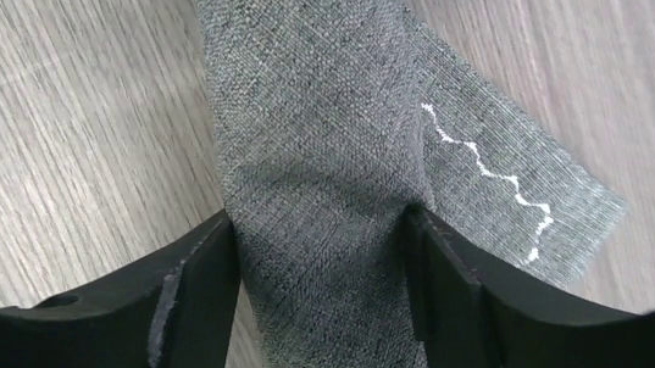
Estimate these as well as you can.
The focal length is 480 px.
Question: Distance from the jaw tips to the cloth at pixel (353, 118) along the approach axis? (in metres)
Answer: 0.014 m

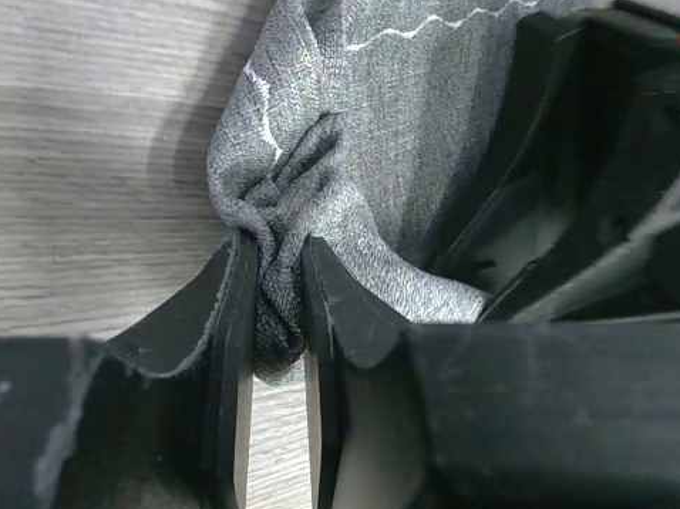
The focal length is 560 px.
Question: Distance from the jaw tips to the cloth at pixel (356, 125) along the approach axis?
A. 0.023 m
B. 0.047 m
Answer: B.

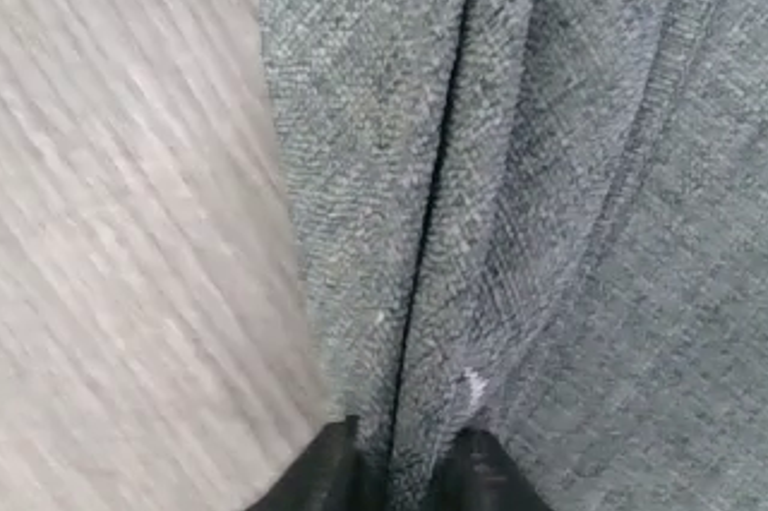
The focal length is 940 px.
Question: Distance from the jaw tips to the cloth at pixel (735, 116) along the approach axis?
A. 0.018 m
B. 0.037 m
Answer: B.

